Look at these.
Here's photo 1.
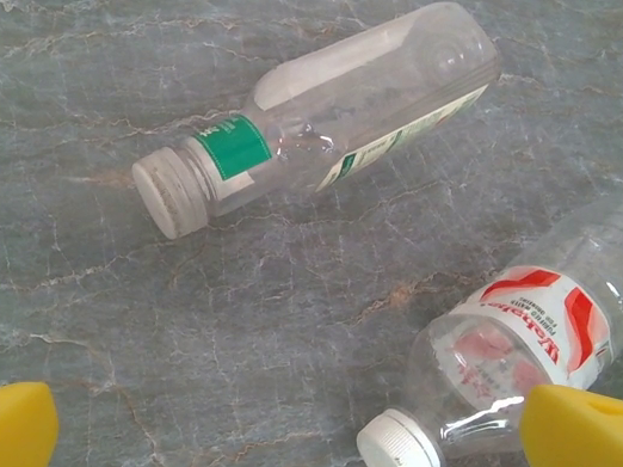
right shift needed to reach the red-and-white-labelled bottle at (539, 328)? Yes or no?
yes

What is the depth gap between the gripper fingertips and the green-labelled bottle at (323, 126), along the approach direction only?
153 mm ahead.

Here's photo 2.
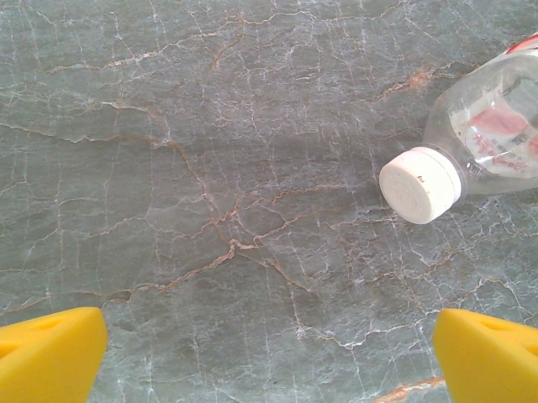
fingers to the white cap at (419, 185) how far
Estimated at 86 mm.

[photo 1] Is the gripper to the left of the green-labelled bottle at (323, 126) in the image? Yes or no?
yes

